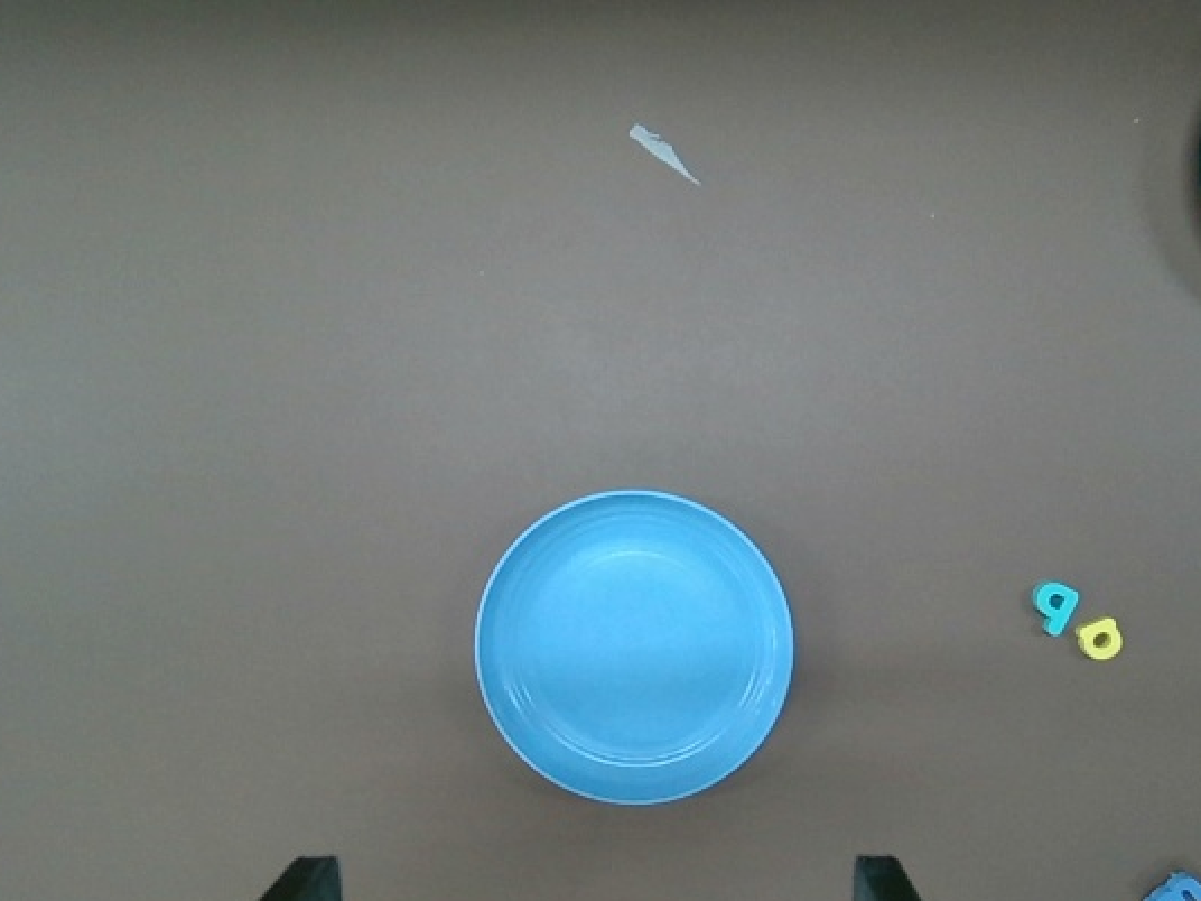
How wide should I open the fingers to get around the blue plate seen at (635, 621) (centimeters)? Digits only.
19.6
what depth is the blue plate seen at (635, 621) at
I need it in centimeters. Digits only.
55.7
